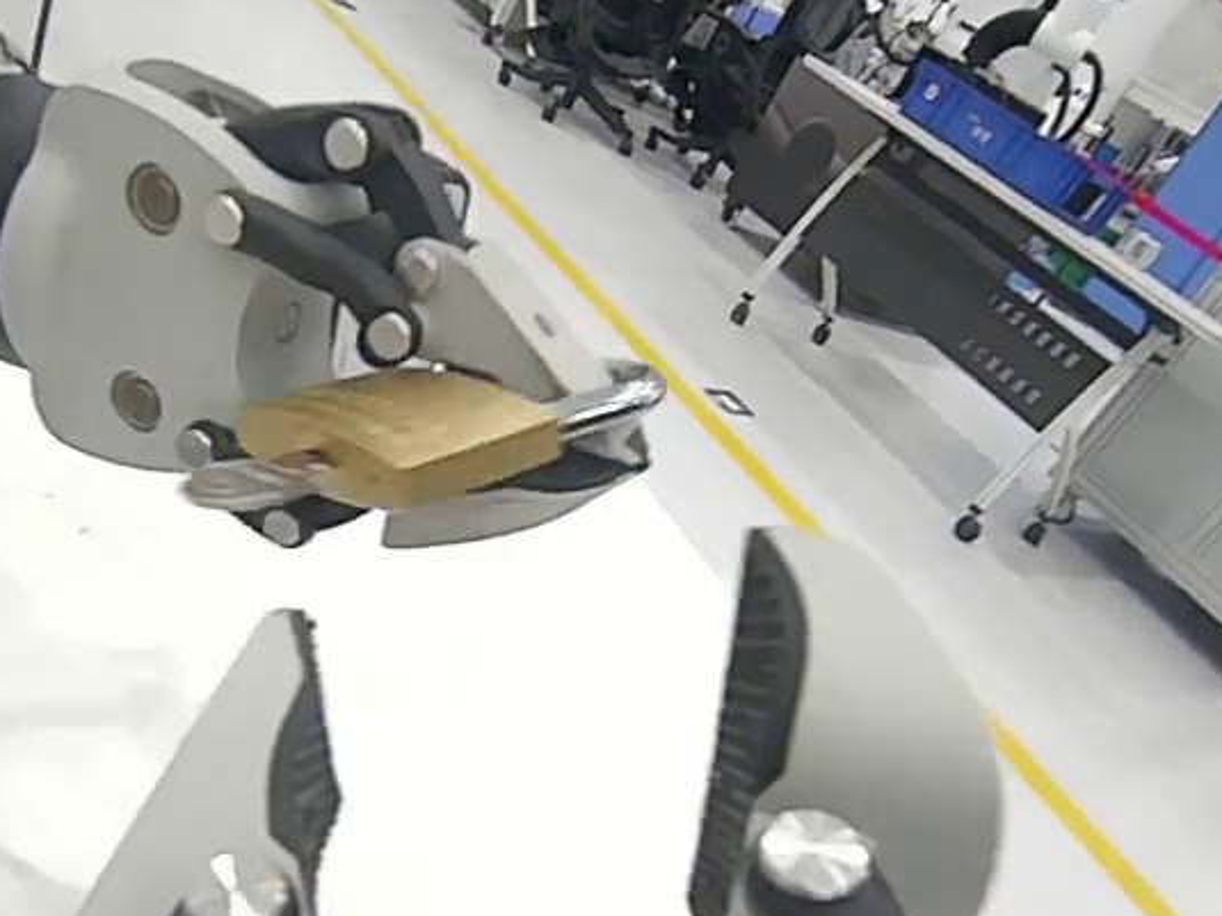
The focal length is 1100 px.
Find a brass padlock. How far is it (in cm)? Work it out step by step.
Location: (389, 442)
Edge pixels: (284, 463), (547, 406)
Size in the image = sqrt((547 - 284)^2 + (463 - 406)^2) = 269 px
Actual size: about 4.2 cm
Depth = focal length * actual size / size in the image = 1100 * 4.2 / 269 = 17.2 cm
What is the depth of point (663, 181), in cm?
448.6
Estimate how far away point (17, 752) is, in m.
0.357
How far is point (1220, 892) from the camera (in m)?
2.069
